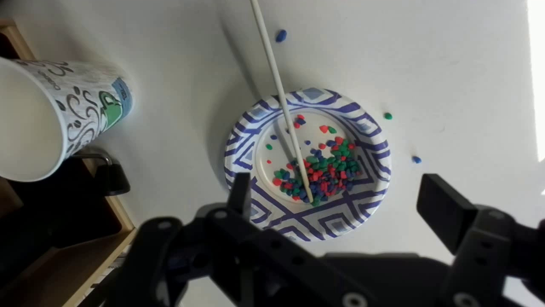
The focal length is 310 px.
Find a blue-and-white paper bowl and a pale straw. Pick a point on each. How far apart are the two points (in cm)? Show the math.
Blue-and-white paper bowl: at (368, 128), depth ~ 25.9 cm
Pale straw: at (282, 100), depth ~ 25.4 cm
Difference across the image ~ 7.5 cm
Depth difference = 25.9 - 25.4 = 0.5 cm
Straight-line distance = sqrt(difference across the image**2 + depth difference**2) = sqrt(7.5**2 + 0.5**2) = 7.5 cm
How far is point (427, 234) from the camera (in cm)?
32.8
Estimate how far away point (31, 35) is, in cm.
30.0
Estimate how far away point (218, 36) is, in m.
0.280
